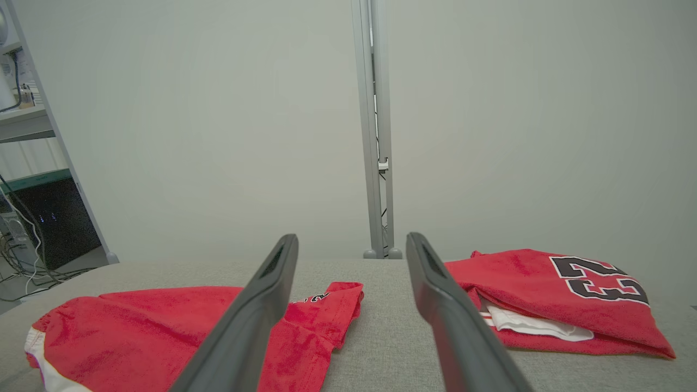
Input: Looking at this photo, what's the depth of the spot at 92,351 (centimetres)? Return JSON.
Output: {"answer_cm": 22.8}
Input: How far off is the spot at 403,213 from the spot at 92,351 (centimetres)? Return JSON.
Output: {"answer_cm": 64.4}
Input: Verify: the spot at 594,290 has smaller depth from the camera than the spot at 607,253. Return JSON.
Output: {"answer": true}
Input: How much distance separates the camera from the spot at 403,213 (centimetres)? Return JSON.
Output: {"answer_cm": 73.2}
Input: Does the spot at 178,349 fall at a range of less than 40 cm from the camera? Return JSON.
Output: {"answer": true}
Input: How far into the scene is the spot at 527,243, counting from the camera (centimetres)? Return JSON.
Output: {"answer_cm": 69.6}
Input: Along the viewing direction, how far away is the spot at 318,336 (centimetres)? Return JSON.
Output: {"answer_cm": 25.9}
